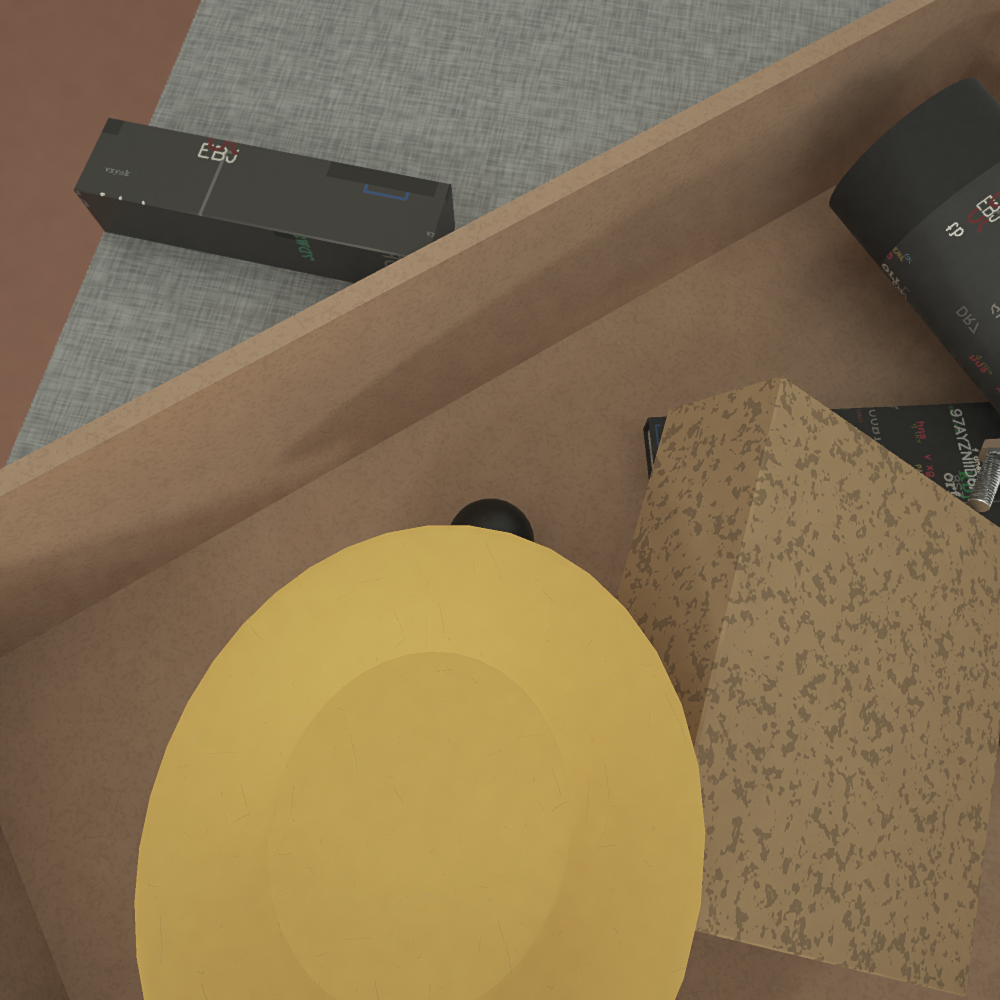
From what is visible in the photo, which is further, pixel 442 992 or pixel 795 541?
pixel 795 541

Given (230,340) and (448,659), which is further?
(230,340)

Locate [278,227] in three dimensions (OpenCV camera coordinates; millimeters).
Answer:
(-111, -137, 397)

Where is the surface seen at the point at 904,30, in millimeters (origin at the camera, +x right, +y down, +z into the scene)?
(173, -201, 339)

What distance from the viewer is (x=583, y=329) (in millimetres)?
416

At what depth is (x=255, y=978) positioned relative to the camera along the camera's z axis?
235 millimetres

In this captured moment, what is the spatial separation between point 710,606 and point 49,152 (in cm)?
149.3

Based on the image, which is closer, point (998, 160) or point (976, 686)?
point (976, 686)

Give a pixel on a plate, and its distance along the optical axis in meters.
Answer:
(426, 791), 0.245 meters

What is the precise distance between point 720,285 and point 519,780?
0.296 metres

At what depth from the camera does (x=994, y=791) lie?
34.5 centimetres

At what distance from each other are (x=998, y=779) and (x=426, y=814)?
0.865 feet

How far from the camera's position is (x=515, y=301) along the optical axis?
350mm

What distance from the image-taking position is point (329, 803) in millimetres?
257

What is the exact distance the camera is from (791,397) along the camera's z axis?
0.256 m

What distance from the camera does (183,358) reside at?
1.360 feet

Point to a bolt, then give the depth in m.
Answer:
[986,477], 0.301 m

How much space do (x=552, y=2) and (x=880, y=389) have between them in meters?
0.312

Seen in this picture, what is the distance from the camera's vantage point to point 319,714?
273 mm
